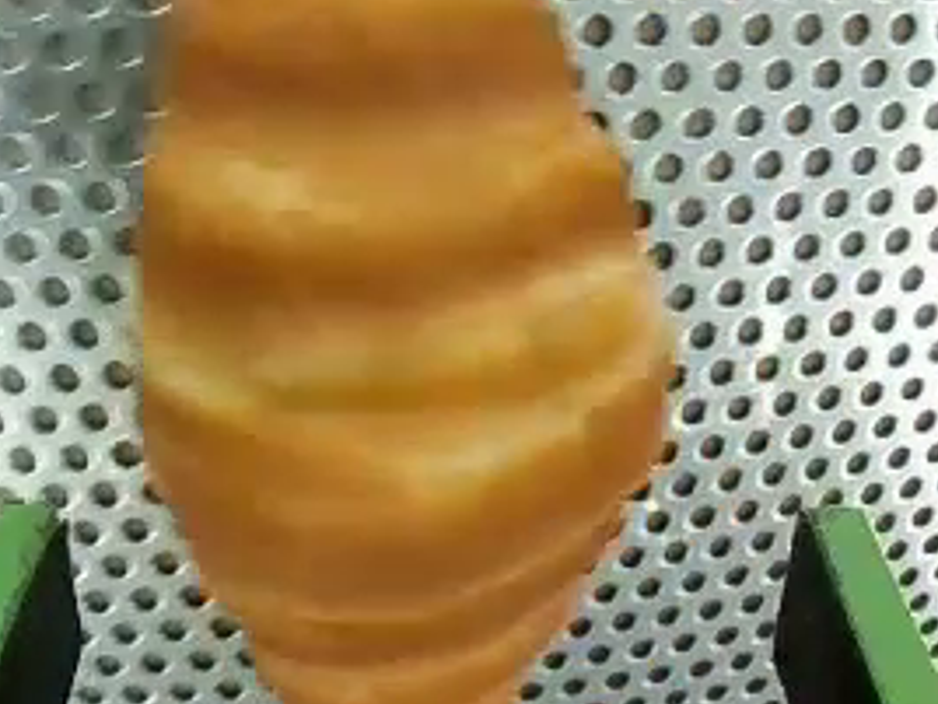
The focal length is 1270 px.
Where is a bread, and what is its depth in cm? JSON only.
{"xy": [404, 355], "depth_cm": 13.7}
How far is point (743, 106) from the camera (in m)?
0.182
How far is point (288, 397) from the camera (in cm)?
13.8
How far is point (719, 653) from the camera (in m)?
0.219
